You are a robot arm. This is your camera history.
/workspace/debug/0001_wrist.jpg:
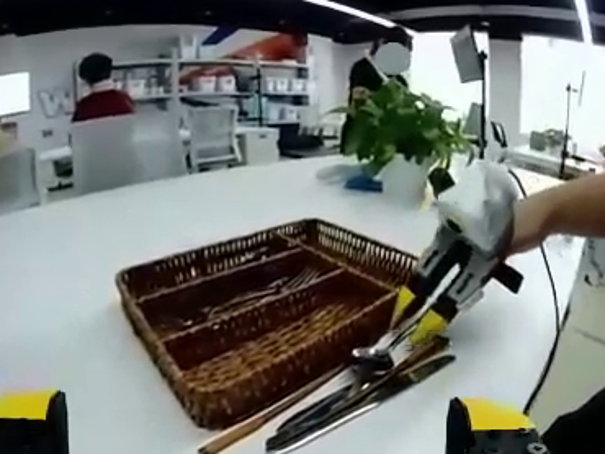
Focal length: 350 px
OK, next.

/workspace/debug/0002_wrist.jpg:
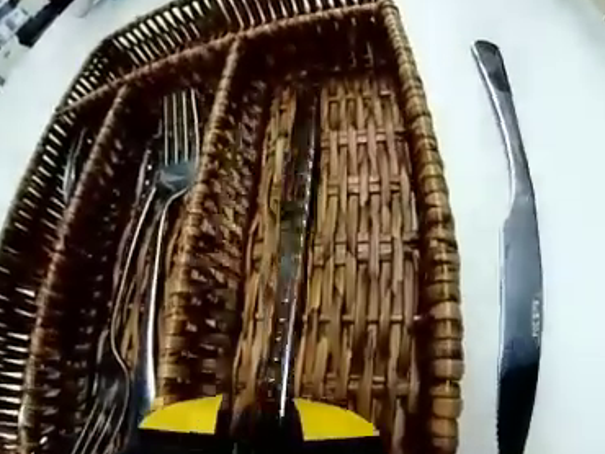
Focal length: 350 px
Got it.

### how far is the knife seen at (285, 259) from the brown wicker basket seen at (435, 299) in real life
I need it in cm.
8.1 cm

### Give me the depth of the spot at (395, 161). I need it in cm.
15.8 cm

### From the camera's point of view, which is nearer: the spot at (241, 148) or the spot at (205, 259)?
the spot at (205, 259)

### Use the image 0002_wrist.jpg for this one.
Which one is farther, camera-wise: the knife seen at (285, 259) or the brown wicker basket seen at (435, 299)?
the knife

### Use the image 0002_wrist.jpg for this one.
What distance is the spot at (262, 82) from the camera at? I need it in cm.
18.7 cm

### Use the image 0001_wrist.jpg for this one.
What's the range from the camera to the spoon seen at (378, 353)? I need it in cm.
33.6 cm

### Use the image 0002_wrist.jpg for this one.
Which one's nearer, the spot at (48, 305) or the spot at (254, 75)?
the spot at (48, 305)

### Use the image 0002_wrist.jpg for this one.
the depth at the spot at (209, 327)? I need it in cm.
12.6 cm

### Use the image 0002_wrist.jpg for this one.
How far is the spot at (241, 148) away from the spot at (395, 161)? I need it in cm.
7.4 cm

